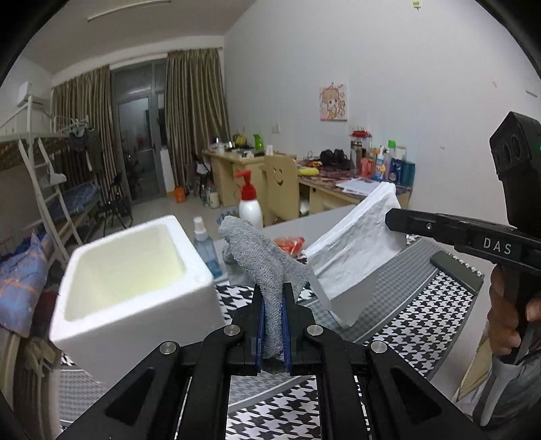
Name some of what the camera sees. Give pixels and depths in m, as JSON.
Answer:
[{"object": "open white foam box", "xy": [135, 281], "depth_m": 0.262}, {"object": "grey towel", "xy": [260, 260], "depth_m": 0.114}, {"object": "black-and-white houndstooth cloth", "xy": [422, 325], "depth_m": 0.263}]

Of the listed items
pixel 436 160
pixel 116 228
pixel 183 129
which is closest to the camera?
pixel 436 160

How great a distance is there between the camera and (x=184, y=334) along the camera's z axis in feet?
0.525

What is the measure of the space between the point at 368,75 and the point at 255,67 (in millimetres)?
1781

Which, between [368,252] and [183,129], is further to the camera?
[183,129]

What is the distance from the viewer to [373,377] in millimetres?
54

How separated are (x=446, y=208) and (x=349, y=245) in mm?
1201

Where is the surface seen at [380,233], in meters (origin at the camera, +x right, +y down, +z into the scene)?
(0.090, -0.002, 0.156)

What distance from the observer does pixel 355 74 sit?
106.6cm

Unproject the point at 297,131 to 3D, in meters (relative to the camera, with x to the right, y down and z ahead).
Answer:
(0.251, -1.019, 1.855)

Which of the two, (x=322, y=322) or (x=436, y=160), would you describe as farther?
(x=436, y=160)

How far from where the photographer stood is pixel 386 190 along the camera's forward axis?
15.9 centimetres

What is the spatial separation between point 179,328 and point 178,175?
3.702 metres

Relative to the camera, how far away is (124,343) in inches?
4.90

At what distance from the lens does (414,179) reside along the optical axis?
1.026m

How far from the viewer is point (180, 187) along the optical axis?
337.2cm

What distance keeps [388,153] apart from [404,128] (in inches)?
8.16

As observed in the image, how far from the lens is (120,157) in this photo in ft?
8.948
